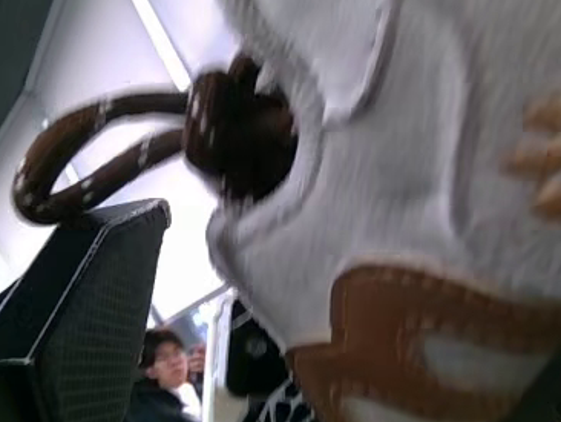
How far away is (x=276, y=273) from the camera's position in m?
0.073

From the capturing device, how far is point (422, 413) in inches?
2.87

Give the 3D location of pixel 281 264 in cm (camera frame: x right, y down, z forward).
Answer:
(0.0, 0.6, 7.3)

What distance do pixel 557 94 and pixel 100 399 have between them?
0.211 ft

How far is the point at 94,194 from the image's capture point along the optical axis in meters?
0.078

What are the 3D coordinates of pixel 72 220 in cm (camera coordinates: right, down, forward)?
(-2.7, 0.1, 8.0)

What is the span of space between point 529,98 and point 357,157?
2.0cm

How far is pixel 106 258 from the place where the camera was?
76mm

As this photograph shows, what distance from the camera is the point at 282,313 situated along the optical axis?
75 millimetres

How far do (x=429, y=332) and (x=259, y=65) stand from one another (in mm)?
36

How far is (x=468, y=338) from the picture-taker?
65 millimetres

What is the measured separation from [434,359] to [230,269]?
0.027m

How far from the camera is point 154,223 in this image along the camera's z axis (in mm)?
87

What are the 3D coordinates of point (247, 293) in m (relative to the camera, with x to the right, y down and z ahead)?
(-0.004, 0.011, 0.077)

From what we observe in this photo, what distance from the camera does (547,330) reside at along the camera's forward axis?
0.214ft

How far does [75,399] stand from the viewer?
71mm

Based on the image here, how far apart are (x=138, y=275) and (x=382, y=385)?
0.120 ft

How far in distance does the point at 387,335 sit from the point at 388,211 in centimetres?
1.4
